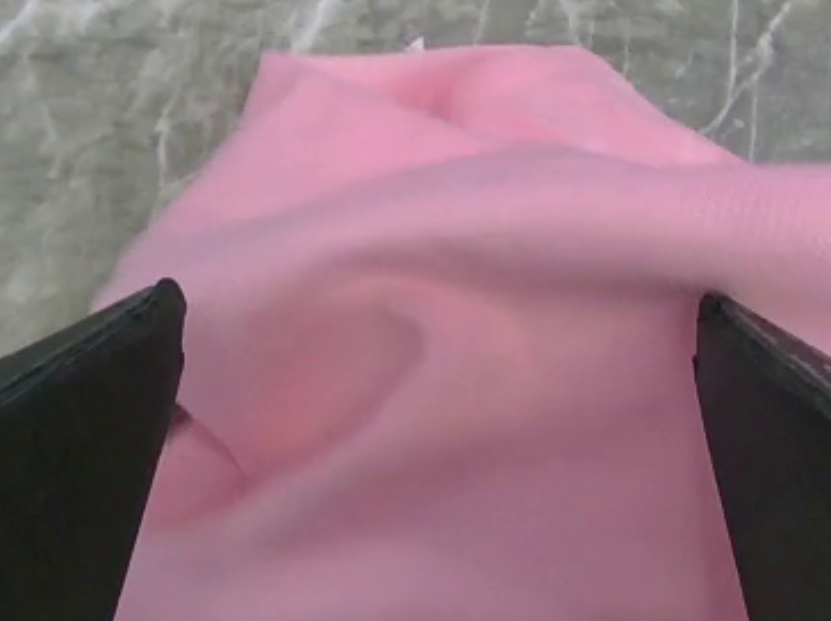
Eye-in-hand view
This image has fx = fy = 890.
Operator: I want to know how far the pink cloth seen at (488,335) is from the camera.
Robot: I'd estimate 16 cm.
